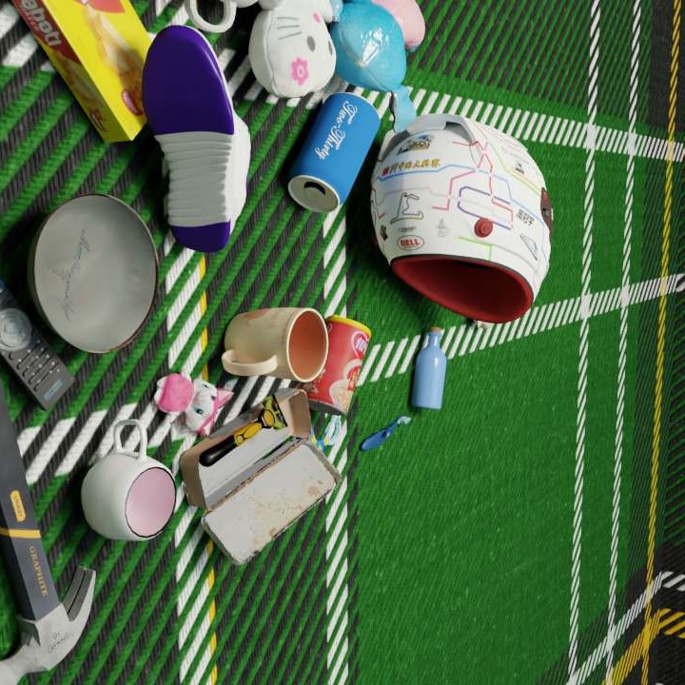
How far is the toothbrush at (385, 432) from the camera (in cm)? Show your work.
Edge pixels: (360, 450), (410, 417)
Physical span parallel to the image plane ~ 9.1 cm
Apparent span = sqrt((410 - 360)**2 + (450 - 417)**2) = 60 px
Focal length ~ 870 px
Distance from the camera = focal length * physical span / apparent span = 870 * 9.1 / 60 = 131.9 cm
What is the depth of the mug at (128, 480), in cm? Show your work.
Edge pixels: (128, 419), (128, 540)
Physical span parallel to the image plane ~ 12.3 cm
Apparent span = 540 - 419 = 121 px
Distance from the camera = focal length * physical span / apparent span = 870 * 12.3 / 121 = 88.4 cm
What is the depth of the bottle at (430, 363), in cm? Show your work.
Edge pixels: (435, 326), (425, 408)
Physical span parallel to the image plane ~ 13.2 cm
Apparent span = sqrt((435 - 425)**2 + (408 - 326)**2) = 83 px
Distance from the camera = focal length * physical span / apparent span = 870 * 13.2 / 83 = 138.4 cm
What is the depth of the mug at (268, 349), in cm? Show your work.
Edge pixels: (223, 344), (328, 344)
Physical span parallel to the image plane ~ 12.2 cm
Apparent span = 328 - 223 = 105 px
Distance from the camera = focal length * physical span / apparent span = 870 * 12.2 / 105 = 101.1 cm
